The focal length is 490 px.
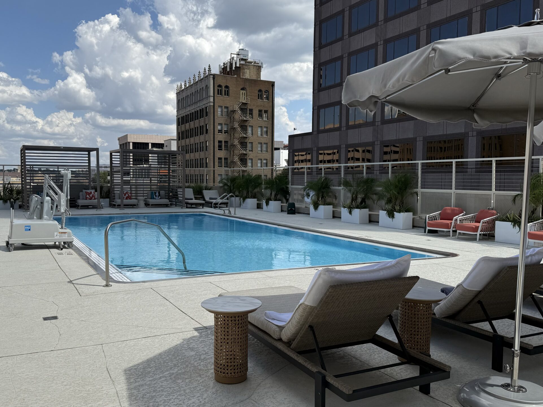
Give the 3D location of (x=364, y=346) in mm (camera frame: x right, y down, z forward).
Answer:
(775, 1194, 4103)

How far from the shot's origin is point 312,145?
3291cm

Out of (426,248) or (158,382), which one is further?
(426,248)

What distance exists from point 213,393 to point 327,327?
33.2 inches

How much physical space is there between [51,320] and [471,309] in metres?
3.78

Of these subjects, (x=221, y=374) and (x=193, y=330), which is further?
(x=193, y=330)

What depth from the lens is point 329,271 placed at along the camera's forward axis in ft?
9.60

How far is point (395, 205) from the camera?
15.1m

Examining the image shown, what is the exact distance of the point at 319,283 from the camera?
115 inches

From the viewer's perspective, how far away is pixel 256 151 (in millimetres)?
70657

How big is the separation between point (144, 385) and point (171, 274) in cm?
509

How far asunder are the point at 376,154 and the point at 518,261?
24.4 meters

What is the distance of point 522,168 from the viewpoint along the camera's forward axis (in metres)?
17.4

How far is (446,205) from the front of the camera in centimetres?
1412

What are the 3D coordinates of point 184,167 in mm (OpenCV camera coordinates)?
(-4093, -1689, 22783)

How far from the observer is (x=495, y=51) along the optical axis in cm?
276

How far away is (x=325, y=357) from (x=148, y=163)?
2092cm

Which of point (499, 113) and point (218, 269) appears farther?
point (218, 269)

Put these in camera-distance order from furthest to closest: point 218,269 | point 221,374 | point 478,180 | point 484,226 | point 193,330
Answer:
point 478,180
point 484,226
point 218,269
point 193,330
point 221,374

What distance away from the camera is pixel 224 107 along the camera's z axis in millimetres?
69980

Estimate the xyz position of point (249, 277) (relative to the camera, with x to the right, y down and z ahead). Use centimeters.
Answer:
(-31, 104, 693)

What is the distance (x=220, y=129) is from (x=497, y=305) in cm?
6724

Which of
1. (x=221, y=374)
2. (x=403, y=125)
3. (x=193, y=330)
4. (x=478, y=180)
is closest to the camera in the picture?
(x=221, y=374)
